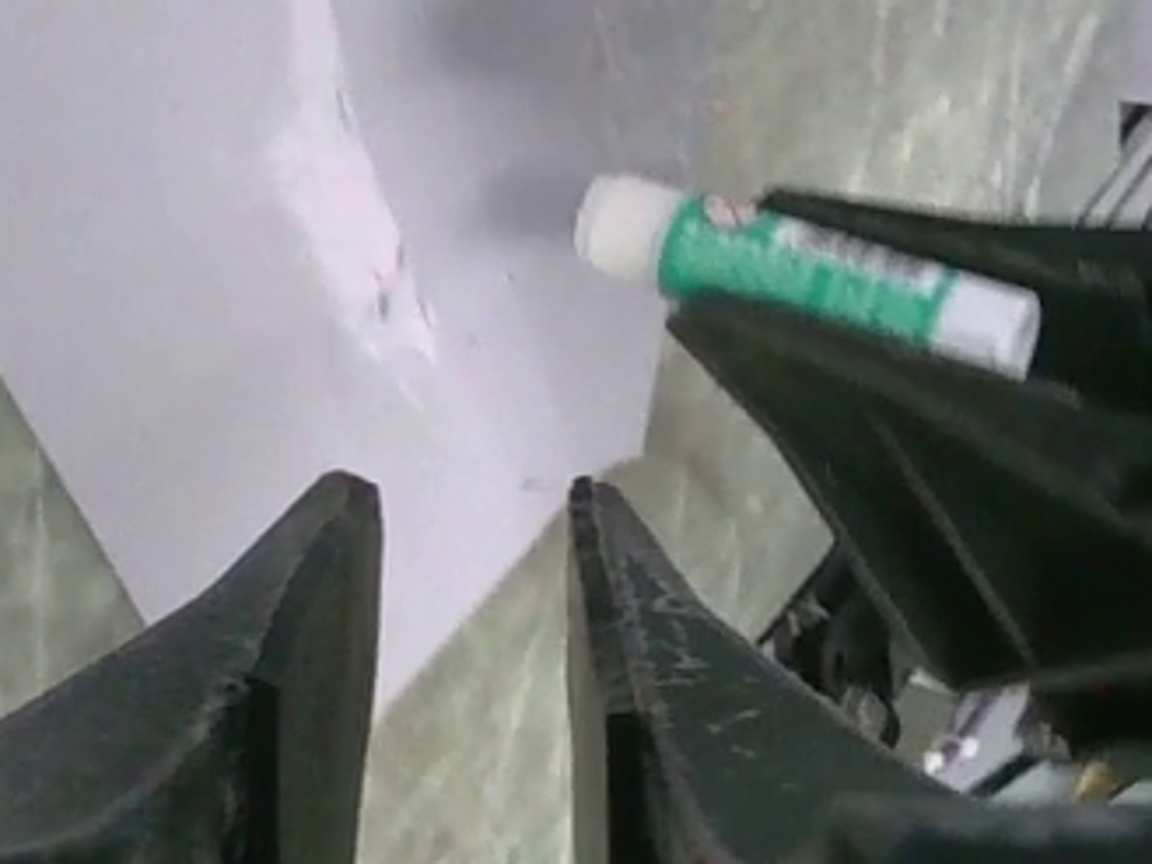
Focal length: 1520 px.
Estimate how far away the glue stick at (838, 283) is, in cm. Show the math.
Actual size ≈ 7.8 cm
Edges: (578, 219), (1037, 333)
Size in the image = √((1037 - 578)² + (333 - 219)²) = 473 px
Distance = focal length · actual size / size in the image = 1520 · 7.8 / 473 = 25.1 cm
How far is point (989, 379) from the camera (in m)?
0.221
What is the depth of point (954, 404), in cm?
22.1
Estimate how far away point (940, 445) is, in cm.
22.8
